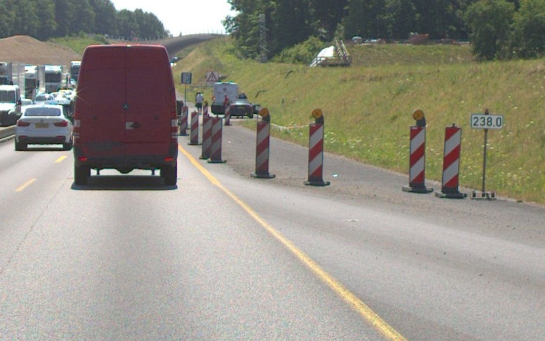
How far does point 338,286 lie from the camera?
55.2ft

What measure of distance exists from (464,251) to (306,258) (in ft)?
6.42

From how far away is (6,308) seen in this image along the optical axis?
14.8 meters

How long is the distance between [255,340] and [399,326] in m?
1.37

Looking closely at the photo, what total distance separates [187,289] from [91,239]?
5.72 m

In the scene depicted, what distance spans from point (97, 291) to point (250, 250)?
4.57m

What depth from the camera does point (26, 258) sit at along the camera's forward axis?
63.2ft

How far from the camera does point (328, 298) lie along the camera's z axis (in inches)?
619

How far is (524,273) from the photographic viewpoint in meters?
18.3

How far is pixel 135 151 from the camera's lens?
35719 mm

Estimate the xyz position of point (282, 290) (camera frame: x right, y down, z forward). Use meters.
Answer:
(0.09, 0.99, 16.57)

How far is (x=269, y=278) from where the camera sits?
686 inches

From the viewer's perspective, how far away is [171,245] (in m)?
21.1

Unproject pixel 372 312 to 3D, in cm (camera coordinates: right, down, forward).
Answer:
(73, 103, 1467)

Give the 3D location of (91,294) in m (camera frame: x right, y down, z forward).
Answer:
(-1.44, 0.98, 15.83)

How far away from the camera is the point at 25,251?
65.7 ft
